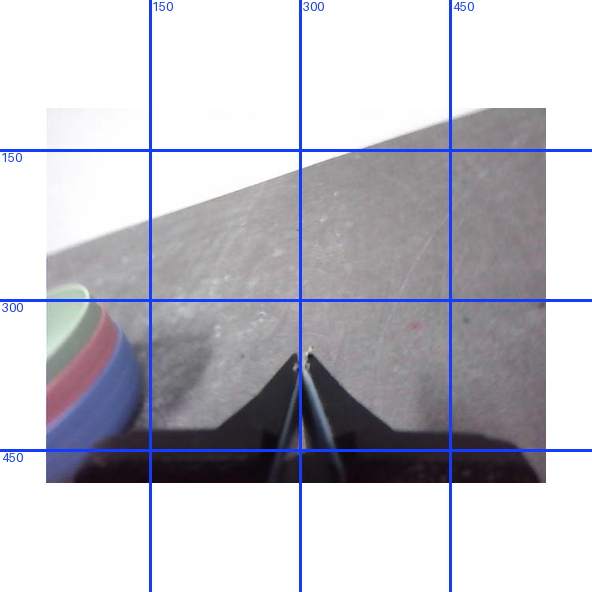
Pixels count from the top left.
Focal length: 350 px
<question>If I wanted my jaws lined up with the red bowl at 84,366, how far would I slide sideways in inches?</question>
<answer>left 5.9</answer>
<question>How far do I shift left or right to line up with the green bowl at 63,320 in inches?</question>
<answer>left 8.2</answer>
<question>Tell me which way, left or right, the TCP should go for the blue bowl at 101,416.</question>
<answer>left</answer>
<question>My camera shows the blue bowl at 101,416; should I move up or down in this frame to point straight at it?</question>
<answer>down</answer>
